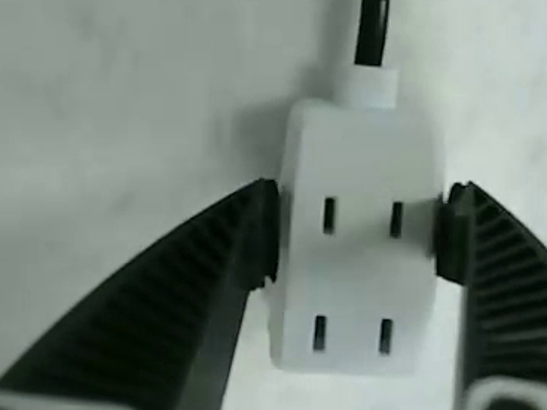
What's the span of the white plastic two-prong plug at <360, 179> along its longest direction in millimeters? Tell me briefly.
Answer:
58mm.
Any idea how wide the white plastic two-prong plug at <360, 179> is in millimeters? Tell me briefly.
Answer:
It's about 28mm across.
Need depth of the white plastic two-prong plug at <360, 179> from the camera. Answer in millimeters. Tell me briefly.
Answer:
Estimated at 124mm.
